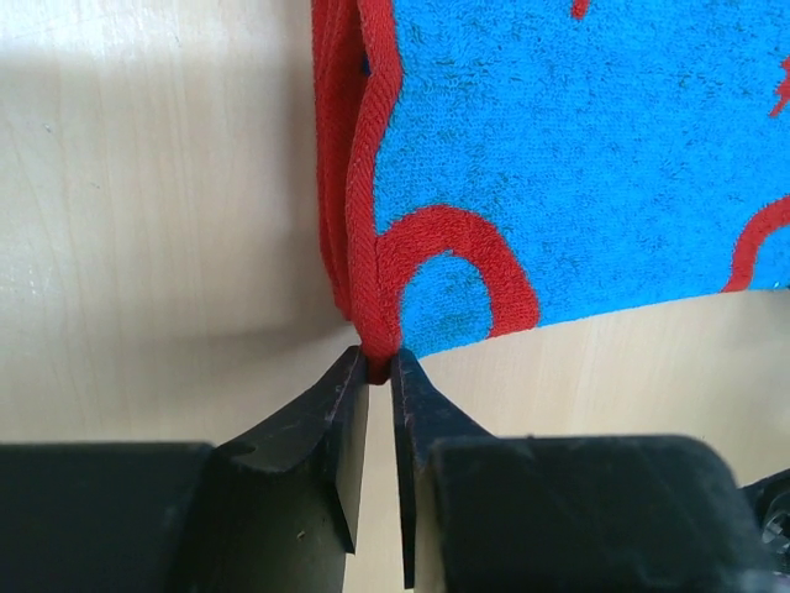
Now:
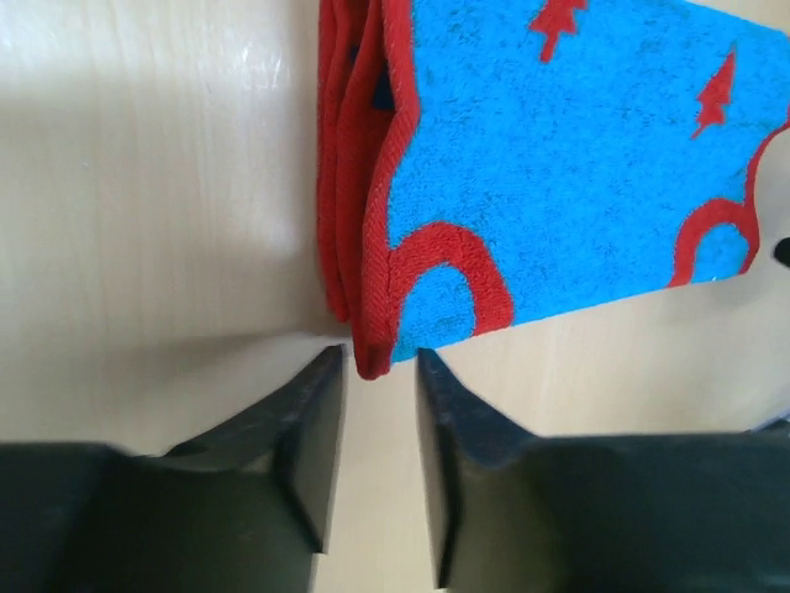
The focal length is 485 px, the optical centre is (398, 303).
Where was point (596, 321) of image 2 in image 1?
[645, 321]
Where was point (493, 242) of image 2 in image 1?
[508, 230]
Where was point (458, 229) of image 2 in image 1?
[465, 213]
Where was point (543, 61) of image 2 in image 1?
[576, 16]
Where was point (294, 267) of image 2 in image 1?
[284, 251]
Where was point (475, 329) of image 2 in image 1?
[493, 329]
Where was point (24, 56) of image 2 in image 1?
out of view
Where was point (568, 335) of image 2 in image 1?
[609, 335]
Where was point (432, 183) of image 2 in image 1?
[434, 161]
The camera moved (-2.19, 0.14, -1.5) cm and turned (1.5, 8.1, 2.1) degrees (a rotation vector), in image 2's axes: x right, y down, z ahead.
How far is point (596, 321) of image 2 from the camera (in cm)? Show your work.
Same point in image 1: (645, 321)
Lens distortion: small
With the camera's turn undone = (645, 321) rotated by (-1.5, -8.1, -2.1) degrees = (565, 325)
Disparity in x = 565 - 596 = -31 px
Pixels from centre = 565 - 398 = 167 px
Depth = (focal length * move right - pixels from centre * move ahead) / disparity = (485 * (-2.19) - 167 * (-1.5)) / (-31) = (-1062.15 - (-250.5)) / (-31) = -811.65 / (-31) = 26.2 cm
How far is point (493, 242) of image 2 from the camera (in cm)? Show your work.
Same point in image 1: (508, 230)
Lens distortion: small
With the camera's turn undone = (508, 230) rotated by (-1.5, -8.1, -2.1) degrees = (435, 242)
Disparity in x = 435 - 493 = -58 px
Pixels from centre = 435 - 398 = 37 px
Depth = (focal length * move right - pixels from centre * move ahead) / disparity = (485 * (-2.19) - 37 * (-1.5)) / (-58) = (-1062.15 - (-55.5)) / (-58) = -1006.65 / (-58) = 17.4 cm
